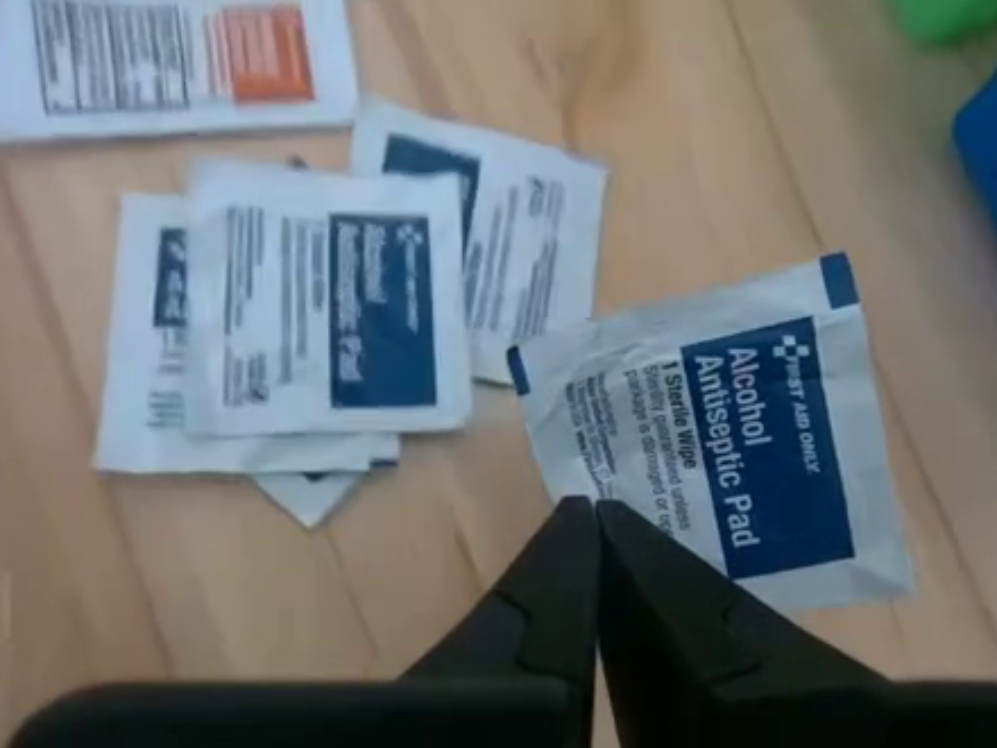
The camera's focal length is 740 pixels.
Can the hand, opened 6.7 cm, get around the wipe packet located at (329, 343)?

Yes.

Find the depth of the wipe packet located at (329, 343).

0.133 m.

